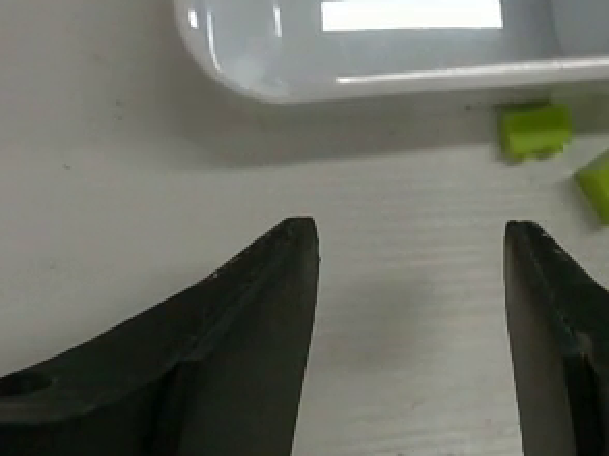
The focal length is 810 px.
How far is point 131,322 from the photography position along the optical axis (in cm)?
10.2

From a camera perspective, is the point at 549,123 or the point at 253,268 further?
the point at 549,123

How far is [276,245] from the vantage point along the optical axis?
0.427 ft

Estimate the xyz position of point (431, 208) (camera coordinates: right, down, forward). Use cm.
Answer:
(3.1, -0.5, 19.4)

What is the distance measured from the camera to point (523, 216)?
0.20 metres

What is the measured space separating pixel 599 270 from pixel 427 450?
0.06 meters

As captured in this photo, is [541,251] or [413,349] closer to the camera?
[541,251]

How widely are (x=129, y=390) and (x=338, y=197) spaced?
12.0 cm

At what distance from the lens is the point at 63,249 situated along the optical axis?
0.627 ft

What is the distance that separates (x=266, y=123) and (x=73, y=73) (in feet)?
0.14

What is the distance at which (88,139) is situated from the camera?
19.0cm

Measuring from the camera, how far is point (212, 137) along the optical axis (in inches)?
7.54

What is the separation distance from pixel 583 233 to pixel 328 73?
75mm

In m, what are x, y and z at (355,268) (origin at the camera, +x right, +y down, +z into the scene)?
(0.012, 0.009, 0.194)

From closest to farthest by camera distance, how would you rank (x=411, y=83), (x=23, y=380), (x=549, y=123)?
(x=23, y=380), (x=411, y=83), (x=549, y=123)

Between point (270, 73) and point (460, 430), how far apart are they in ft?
0.32

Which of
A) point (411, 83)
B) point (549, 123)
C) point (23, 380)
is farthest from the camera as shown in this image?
point (549, 123)

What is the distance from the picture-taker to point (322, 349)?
0.20m

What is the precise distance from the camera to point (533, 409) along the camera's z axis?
10.8 cm

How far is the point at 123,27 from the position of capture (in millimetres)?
190

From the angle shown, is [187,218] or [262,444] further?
[187,218]

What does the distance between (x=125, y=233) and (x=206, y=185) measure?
20mm

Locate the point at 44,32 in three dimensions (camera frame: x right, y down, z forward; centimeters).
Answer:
(-5.7, -4.4, 18.9)
